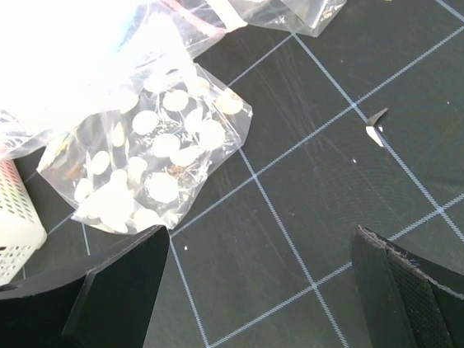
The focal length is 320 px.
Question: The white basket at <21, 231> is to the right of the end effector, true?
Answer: no

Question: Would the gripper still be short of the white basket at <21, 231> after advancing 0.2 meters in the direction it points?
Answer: no

